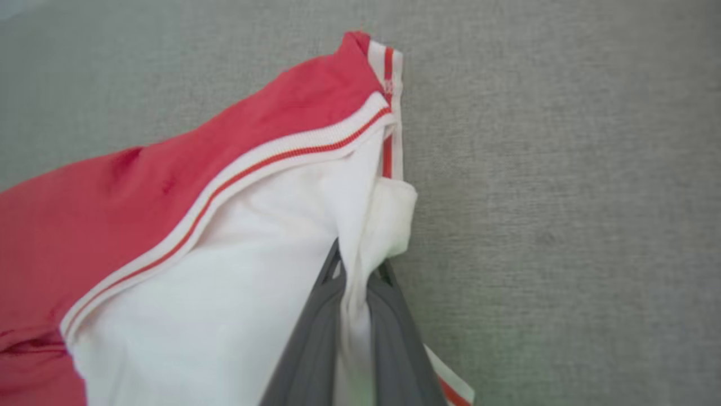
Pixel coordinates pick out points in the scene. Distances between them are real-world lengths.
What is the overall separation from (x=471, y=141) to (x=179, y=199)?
12.8 cm

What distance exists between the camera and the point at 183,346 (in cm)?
10.5

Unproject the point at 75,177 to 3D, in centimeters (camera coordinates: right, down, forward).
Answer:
(-13.3, -1.1, 12.5)

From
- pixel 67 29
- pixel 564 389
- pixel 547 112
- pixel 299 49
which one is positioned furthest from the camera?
pixel 67 29

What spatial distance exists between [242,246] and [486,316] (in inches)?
3.76

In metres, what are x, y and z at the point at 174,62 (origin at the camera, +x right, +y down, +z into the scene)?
(-0.115, -0.087, 0.170)

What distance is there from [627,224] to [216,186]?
15.9cm

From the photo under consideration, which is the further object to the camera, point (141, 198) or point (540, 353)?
point (141, 198)

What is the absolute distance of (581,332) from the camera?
0.304 ft

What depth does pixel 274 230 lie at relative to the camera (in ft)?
0.35

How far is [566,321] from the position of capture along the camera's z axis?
94 millimetres

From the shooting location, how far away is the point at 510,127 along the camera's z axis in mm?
115

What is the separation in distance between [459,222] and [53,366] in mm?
189

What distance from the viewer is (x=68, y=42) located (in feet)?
0.70

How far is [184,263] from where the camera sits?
4.46 inches

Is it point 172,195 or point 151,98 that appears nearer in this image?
point 172,195

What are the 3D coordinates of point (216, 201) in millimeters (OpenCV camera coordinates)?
(-58, 0, 112)

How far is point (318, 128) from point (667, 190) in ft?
0.44

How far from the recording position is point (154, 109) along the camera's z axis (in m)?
0.16

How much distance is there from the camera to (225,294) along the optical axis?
0.11 metres

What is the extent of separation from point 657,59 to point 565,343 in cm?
12.6

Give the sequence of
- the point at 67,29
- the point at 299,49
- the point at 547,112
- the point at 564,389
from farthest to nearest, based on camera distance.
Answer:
the point at 67,29
the point at 299,49
the point at 547,112
the point at 564,389

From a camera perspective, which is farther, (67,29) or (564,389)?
(67,29)
